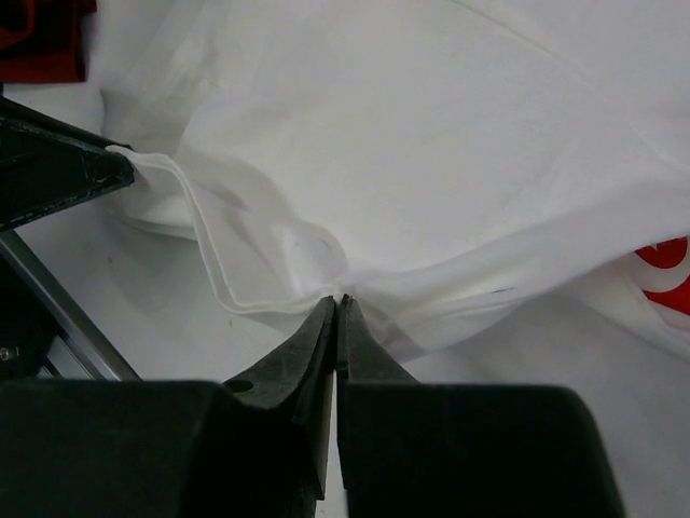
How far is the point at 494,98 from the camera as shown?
174 mm

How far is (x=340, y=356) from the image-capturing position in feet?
0.309

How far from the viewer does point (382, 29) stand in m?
0.193

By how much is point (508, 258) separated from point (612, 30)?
3.65 inches

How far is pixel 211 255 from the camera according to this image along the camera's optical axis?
18.4 centimetres

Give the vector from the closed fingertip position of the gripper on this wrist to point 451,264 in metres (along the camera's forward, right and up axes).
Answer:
(0.023, 0.045, 0.015)

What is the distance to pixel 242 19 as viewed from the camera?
0.227 meters

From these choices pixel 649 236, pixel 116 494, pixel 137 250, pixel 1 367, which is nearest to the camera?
pixel 116 494

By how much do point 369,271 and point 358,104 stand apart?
0.079 m

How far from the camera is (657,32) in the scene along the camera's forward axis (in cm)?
15.1

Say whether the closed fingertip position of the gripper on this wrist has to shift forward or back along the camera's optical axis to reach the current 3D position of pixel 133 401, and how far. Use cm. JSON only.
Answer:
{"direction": "back", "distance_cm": 11.6}

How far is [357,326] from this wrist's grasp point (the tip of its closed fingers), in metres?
0.036

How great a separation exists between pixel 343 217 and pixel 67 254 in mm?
217

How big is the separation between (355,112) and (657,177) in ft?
0.409

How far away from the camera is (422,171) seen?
18.5 centimetres

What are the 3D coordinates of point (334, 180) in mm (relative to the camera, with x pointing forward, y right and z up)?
(203, -9, 36)

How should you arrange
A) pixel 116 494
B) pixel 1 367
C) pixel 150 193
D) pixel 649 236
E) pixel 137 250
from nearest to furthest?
pixel 116 494
pixel 649 236
pixel 150 193
pixel 137 250
pixel 1 367

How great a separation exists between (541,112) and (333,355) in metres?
0.130

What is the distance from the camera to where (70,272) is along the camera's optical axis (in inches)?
11.53

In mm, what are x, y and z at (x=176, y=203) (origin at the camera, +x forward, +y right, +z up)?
(221, -93, 28)

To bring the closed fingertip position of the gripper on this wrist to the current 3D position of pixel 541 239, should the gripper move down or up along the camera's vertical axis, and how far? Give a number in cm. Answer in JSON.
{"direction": "up", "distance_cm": 2.5}

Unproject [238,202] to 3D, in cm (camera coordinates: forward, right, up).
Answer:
(21.9, -6.0, 2.8)

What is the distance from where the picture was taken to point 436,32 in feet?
0.601

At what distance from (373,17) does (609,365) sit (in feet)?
0.588

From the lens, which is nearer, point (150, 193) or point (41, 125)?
point (41, 125)

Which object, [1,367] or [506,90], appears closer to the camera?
[506,90]

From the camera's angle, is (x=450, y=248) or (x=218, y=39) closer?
(x=450, y=248)
